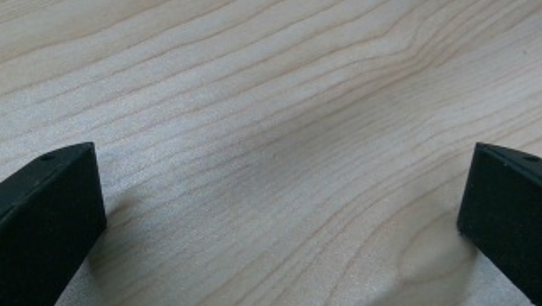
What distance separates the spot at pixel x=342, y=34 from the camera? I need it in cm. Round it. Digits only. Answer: 12
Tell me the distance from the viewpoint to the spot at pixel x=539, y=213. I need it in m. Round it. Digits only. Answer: 0.07
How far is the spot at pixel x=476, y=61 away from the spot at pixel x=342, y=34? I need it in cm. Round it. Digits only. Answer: 4
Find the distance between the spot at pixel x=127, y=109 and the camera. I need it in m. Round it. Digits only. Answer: 0.11
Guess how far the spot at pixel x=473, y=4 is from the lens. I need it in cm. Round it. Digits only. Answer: 13
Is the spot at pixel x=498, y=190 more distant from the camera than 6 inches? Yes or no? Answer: no
